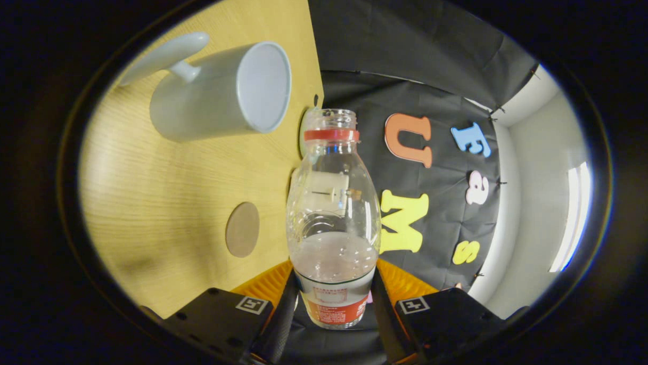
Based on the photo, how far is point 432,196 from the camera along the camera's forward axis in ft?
2.655

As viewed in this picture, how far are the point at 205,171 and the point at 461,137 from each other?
132.7 cm

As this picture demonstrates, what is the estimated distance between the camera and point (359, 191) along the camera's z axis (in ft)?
0.308

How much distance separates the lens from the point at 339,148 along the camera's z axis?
0.095 metres

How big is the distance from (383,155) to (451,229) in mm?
658

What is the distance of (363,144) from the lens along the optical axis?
0.823 metres

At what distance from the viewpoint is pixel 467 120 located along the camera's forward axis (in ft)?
2.890

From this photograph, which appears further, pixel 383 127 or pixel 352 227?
pixel 383 127

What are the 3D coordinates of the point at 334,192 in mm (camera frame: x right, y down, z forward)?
(5, 6, 92)

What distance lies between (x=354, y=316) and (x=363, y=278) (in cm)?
5.9

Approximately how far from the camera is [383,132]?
838mm

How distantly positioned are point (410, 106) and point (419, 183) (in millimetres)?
533

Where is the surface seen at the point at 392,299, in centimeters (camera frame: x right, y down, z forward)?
(3.7, 7.5, 7.1)

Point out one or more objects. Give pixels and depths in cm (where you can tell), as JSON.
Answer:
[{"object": "black cloth wall", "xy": [415, 71], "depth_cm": 75.9}, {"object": "white wall", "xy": [542, 204]}, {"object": "clear plastic bottle", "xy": [333, 219]}, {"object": "white cup", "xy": [223, 95]}, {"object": "round brown coaster", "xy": [243, 229], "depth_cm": 31.9}, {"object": "wooden table", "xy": [163, 193]}]

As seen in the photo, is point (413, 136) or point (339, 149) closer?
point (339, 149)

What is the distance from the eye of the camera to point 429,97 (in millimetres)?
859

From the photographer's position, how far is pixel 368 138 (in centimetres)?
82.8

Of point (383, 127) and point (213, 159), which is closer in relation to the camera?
point (213, 159)
